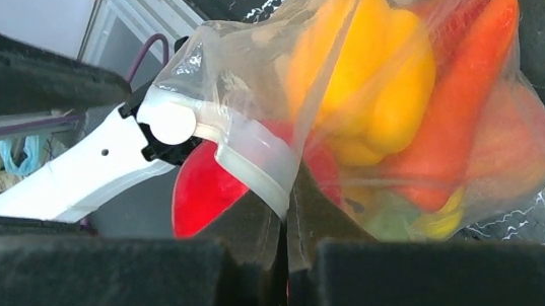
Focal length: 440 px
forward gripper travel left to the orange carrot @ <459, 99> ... 5 centimetres
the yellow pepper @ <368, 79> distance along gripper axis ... 4 centimetres
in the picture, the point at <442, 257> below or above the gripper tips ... below
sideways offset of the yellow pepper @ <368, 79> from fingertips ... 3 centimetres right
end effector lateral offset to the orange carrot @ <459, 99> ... 8 centimetres right
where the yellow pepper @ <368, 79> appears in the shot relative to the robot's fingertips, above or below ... above
